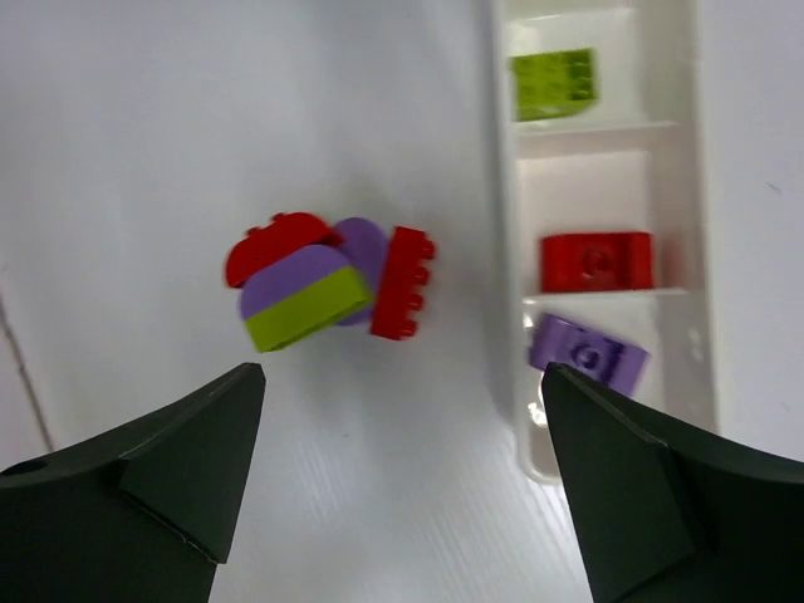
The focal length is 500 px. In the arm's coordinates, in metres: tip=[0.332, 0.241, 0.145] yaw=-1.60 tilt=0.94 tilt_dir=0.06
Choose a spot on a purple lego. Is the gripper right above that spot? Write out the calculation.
Purple lego: at (612, 361)
Where the gripper would land: (434, 363)
Error right in the image ≈ 0.098 m
Error up in the image ≈ 0.002 m
Image right, in the arm's axes = (cos(yaw), sin(yaw)) = (cos(-1.60), sin(-1.60)) = (-0.029, -1.000)
Image up, in the arm's axes = (-sin(yaw), cos(yaw)) = (1.000, -0.029)
Move = error right * image right + error up * image up = 0.098 * (-0.029, -1.000) + 0.002 * (1.000, -0.029) = (-0.001, -0.098) m
Target = tip + move = (0.332, 0.241) + (-0.001, -0.098) = (0.331, 0.143) m
Length of the move = sqrt((-0.001)^2 + (-0.098)^2) = 0.098 m
Lined up (within 0.02 m)? 0.098 >= 0.02, so no
